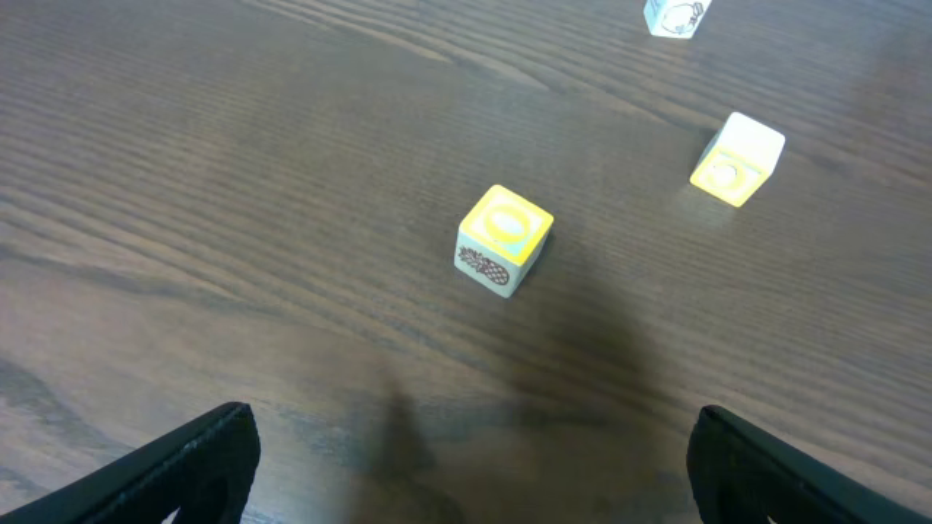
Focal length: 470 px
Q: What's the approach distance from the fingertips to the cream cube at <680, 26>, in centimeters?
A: 28.4 cm more.
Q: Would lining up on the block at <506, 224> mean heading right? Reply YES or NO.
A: YES.
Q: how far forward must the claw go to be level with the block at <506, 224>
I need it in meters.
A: Roughly 0.108 m.
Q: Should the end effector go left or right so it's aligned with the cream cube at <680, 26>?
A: My answer: right.
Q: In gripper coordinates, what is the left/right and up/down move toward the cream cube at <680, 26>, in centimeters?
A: The gripper should go 14.2 cm to the right and 7.6 cm up.
